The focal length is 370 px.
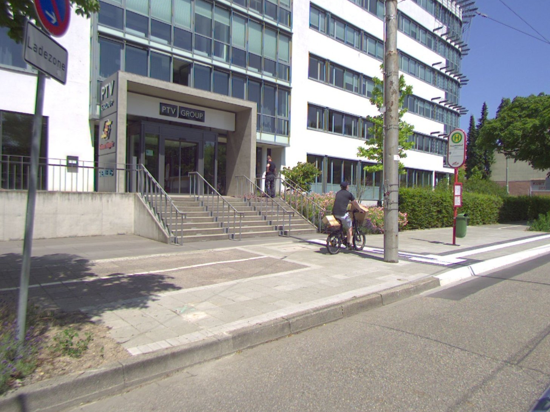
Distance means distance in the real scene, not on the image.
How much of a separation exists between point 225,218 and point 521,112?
2282 cm

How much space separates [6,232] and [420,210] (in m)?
15.6

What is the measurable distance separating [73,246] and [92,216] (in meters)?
2.35

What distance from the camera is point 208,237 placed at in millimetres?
11146

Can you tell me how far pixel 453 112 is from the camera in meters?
38.4

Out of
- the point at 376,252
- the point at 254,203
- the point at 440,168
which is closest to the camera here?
the point at 376,252

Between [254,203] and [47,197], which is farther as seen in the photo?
[254,203]

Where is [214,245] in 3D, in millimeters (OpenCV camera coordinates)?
(-1631, 1006, 9975)

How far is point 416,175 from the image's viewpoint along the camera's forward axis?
3625cm

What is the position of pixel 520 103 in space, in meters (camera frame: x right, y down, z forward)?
(16.65, -6.73, 26.06)

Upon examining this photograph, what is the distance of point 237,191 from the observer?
18080 mm

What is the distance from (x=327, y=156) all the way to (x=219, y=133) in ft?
29.9

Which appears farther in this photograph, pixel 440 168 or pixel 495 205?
pixel 440 168

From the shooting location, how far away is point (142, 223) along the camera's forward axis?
37.8 ft

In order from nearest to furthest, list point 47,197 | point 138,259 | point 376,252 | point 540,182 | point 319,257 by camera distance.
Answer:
point 138,259 < point 319,257 < point 376,252 < point 47,197 < point 540,182

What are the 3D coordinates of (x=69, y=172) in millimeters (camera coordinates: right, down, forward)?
(-8106, -1260, 14425)

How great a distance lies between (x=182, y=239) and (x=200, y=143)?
7.17 meters

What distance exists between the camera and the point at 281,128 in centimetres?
2204

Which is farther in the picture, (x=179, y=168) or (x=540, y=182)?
(x=540, y=182)

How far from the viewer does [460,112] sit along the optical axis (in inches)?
1563

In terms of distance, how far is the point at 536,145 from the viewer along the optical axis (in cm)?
2759

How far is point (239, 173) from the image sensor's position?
14.9 metres

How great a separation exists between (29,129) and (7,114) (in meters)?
3.07
